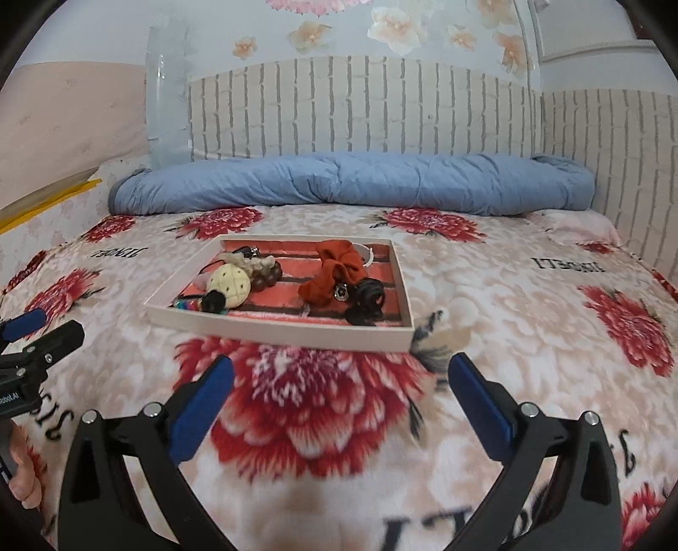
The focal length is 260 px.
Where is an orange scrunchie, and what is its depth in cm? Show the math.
Location: (342, 262)
Edge pixels: (298, 291), (356, 250)
Size in pixels = √((356 − 298)² + (291 − 250)²) = 71 px
True size ≈ 8.8 cm
Depth = focal length × true size ÷ size in pixels = 260 × 8.8 ÷ 71 = 32.2 cm
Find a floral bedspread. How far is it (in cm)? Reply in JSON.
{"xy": [370, 458], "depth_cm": 16.5}
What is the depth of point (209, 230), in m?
0.601
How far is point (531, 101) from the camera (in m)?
0.833
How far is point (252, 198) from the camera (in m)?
0.770
